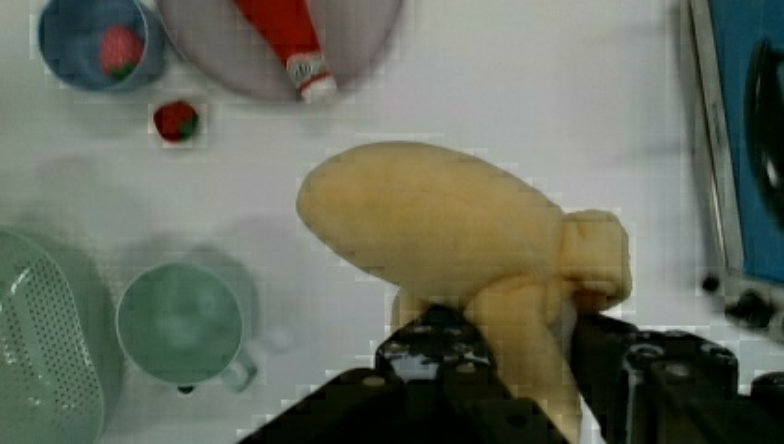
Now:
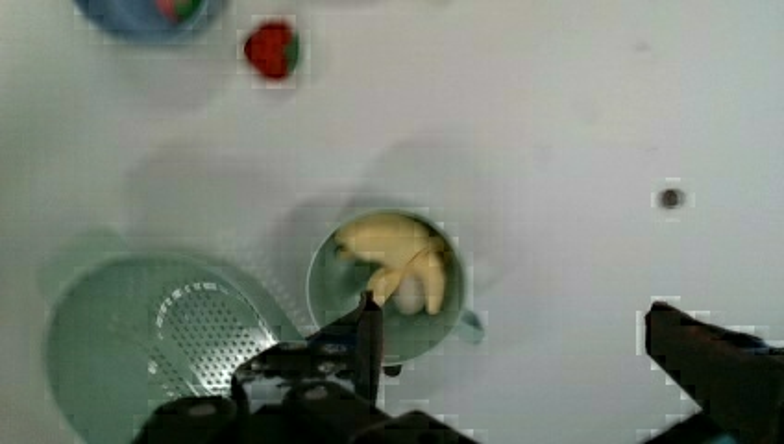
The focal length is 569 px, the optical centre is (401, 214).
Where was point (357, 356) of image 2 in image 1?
on the gripper
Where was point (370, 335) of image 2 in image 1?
on the gripper
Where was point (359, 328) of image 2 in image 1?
on the gripper
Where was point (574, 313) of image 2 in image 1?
[678, 243]
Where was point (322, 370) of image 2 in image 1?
on the gripper
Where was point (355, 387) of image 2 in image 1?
on the gripper
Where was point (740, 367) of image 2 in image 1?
on the gripper
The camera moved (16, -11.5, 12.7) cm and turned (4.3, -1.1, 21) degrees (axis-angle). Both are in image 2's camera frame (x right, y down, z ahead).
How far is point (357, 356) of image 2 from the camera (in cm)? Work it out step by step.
Match in image 1: it moves with the camera, so can't triangulate
Depth ≈ 11.9 cm
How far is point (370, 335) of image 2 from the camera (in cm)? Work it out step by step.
Match in image 1: it moves with the camera, so can't triangulate
Depth ≈ 13.1 cm
